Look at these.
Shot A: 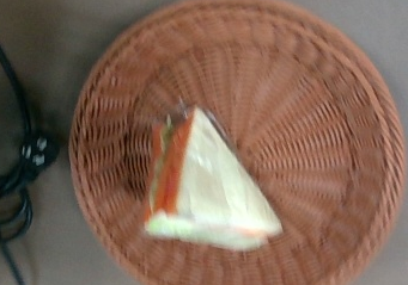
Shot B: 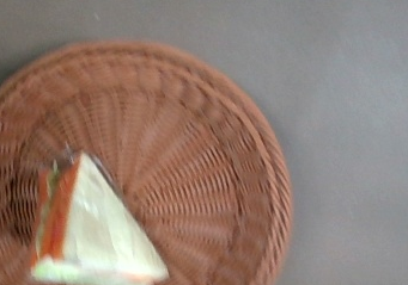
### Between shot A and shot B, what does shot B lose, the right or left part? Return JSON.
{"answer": "left"}

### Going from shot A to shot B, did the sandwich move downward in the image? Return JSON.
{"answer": "yes"}

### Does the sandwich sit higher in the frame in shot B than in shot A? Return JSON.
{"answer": "no"}

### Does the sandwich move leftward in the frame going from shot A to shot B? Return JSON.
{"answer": "yes"}

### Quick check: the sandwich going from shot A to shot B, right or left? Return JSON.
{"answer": "left"}

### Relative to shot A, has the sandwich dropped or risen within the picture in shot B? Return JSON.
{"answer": "dropped"}

